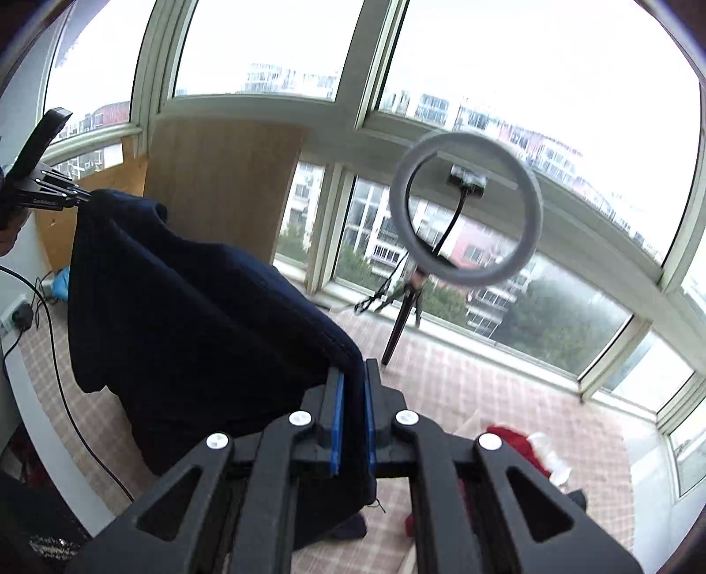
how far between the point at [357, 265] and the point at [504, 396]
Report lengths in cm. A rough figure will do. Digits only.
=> 50
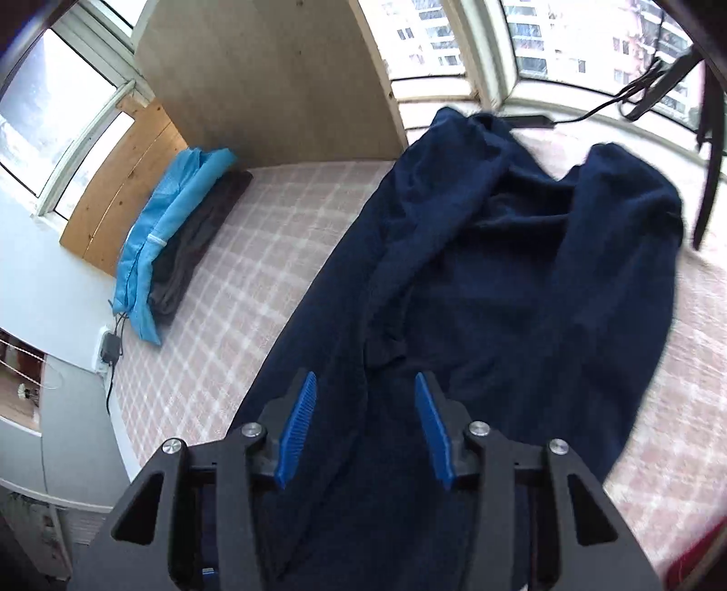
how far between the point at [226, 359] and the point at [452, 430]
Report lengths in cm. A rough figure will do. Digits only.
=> 25
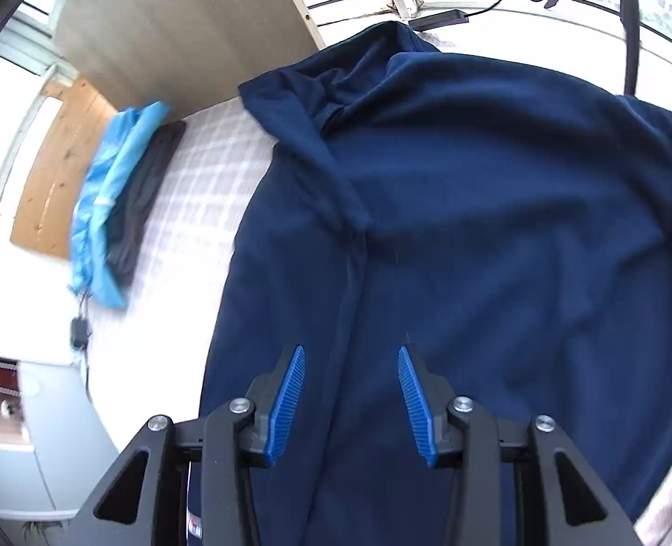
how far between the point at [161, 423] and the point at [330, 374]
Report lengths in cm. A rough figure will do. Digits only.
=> 15
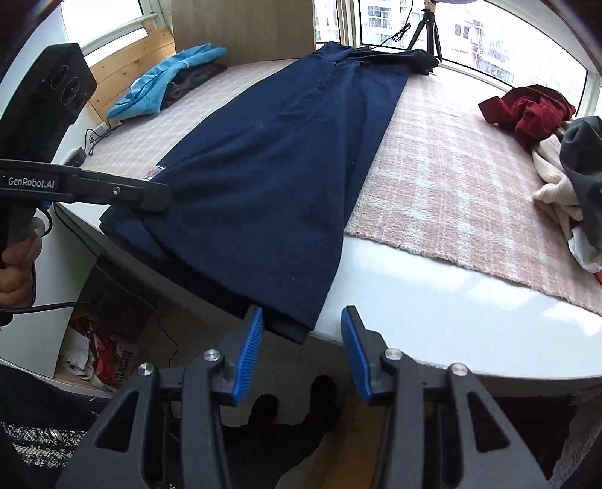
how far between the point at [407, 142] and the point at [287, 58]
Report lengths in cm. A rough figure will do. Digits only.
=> 56
